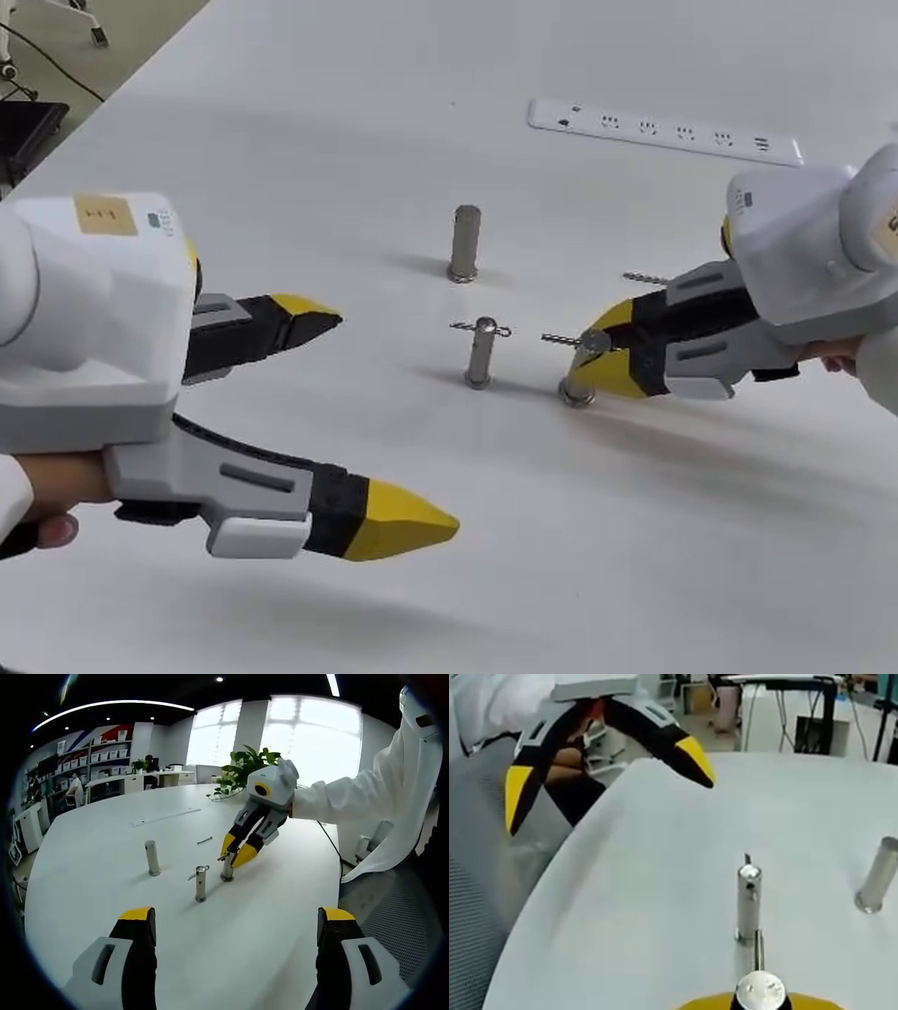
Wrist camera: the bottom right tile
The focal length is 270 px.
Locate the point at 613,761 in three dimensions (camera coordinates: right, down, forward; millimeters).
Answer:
(-783, -992, 3193)

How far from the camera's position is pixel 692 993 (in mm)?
151

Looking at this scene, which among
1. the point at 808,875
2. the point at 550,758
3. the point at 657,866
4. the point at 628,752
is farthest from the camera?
the point at 628,752

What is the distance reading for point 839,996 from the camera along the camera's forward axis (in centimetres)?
12.3

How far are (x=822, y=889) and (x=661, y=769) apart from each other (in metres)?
0.365

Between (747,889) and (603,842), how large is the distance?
0.696 ft

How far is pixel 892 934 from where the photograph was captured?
146 mm

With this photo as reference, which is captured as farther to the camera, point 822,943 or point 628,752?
point 628,752

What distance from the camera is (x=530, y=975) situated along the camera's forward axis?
179mm

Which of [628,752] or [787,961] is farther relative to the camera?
[628,752]

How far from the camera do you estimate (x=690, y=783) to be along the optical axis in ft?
1.365

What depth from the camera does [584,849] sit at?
308 millimetres

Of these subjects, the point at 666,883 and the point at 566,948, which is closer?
the point at 566,948

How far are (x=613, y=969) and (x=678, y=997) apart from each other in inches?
2.08

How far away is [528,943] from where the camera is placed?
0.678ft

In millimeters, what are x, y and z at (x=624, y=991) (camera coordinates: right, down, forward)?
(-38, 97, 159)

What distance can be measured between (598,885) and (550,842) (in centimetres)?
12.5

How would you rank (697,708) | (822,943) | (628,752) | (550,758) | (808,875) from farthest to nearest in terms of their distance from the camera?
(697,708), (628,752), (808,875), (550,758), (822,943)

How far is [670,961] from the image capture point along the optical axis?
0.173 m

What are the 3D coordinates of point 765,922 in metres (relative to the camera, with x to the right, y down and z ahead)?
(0.066, 0.060, 0.184)

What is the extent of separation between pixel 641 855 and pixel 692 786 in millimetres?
168

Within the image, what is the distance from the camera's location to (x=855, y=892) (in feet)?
0.618
